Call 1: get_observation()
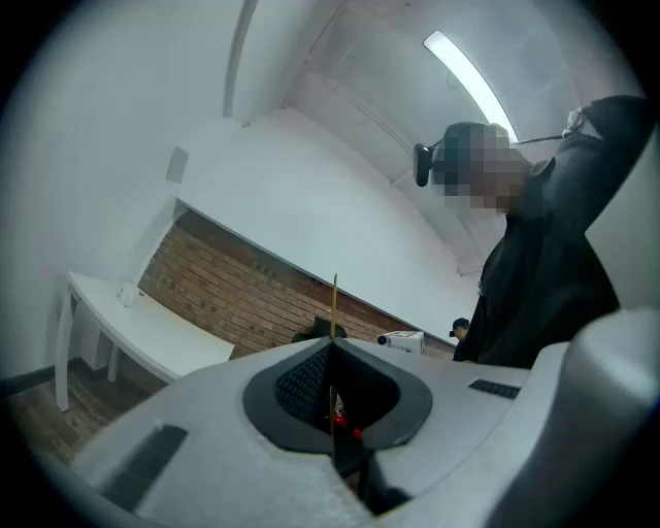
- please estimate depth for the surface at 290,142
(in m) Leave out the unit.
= 1.30
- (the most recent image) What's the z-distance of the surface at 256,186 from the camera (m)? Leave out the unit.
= 1.06
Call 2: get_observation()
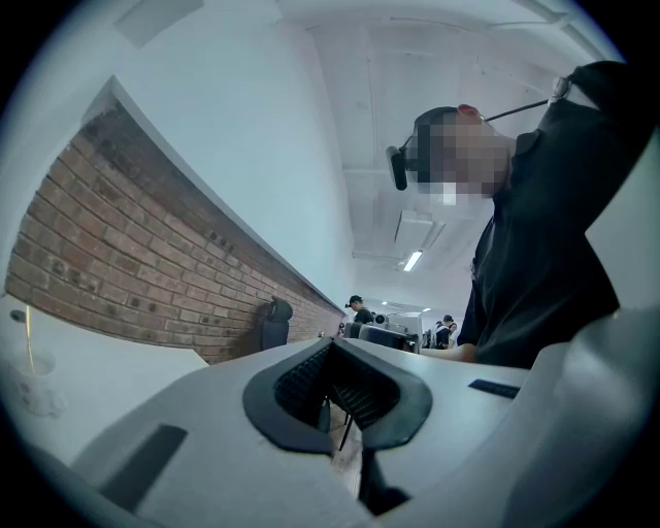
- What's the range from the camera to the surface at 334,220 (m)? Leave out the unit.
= 2.15
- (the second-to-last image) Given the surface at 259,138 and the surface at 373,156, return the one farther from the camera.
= surface at 373,156
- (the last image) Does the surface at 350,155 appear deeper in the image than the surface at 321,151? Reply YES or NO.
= YES.
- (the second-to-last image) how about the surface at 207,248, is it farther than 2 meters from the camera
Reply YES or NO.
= NO.
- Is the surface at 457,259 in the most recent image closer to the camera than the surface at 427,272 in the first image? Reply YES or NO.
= NO.
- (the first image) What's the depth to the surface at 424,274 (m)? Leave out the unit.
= 2.00
